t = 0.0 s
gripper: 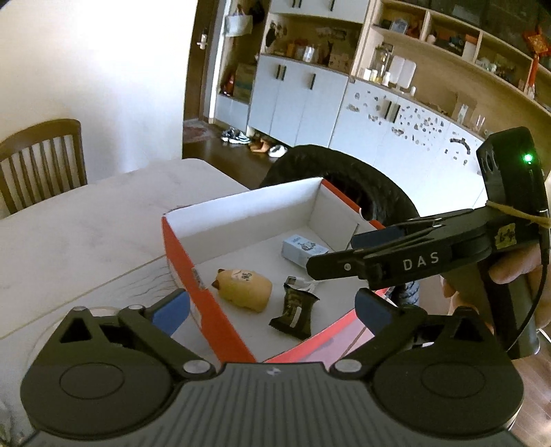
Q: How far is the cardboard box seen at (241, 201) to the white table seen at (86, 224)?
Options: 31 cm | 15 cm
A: 31 cm
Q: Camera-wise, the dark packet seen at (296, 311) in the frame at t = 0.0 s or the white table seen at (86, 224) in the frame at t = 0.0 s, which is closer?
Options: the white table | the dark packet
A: the dark packet
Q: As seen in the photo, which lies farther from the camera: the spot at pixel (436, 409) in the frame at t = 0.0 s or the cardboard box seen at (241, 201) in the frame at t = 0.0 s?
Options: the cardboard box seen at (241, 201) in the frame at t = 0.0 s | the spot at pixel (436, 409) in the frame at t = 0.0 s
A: the cardboard box seen at (241, 201) in the frame at t = 0.0 s
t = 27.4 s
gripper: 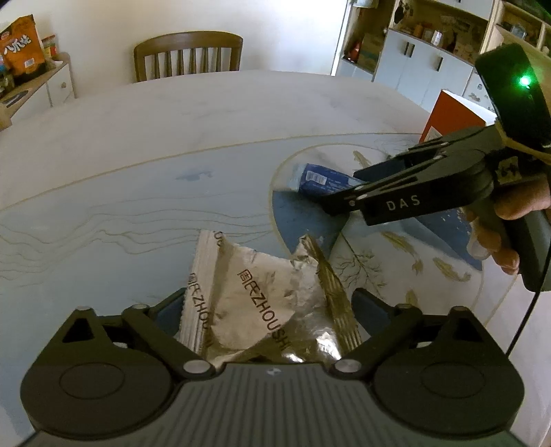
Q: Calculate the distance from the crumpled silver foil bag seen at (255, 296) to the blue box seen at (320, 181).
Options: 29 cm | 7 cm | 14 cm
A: 14 cm
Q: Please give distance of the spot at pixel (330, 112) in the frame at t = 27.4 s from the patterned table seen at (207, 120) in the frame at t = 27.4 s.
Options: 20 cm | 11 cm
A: 20 cm
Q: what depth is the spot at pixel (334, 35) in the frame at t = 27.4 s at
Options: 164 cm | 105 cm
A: 105 cm
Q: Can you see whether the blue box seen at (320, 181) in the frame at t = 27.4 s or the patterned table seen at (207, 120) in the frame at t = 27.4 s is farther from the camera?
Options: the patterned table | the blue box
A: the patterned table
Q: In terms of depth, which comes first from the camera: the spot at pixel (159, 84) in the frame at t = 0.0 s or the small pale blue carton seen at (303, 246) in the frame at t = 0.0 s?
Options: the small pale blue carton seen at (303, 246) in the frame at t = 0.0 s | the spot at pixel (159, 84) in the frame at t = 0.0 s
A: the small pale blue carton seen at (303, 246) in the frame at t = 0.0 s
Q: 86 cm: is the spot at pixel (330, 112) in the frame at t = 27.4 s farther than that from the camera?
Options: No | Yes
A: No
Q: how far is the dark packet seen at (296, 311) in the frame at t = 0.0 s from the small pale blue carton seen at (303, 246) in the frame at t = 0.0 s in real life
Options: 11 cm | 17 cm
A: 11 cm
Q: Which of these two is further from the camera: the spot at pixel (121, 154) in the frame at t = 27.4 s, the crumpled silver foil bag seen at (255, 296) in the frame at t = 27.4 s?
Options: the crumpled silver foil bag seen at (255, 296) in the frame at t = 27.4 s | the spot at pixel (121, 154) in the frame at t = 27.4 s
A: the spot at pixel (121, 154) in the frame at t = 27.4 s
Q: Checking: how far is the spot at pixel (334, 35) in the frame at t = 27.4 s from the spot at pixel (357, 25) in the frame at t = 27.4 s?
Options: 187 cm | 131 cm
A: 187 cm
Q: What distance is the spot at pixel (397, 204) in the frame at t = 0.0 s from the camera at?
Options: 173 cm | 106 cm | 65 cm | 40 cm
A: 65 cm
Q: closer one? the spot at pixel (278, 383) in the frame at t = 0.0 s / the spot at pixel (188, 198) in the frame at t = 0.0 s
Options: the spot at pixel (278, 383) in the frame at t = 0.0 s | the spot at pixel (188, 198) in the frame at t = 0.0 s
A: the spot at pixel (278, 383) in the frame at t = 0.0 s
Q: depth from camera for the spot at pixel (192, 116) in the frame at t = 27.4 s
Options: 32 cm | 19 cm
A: 32 cm
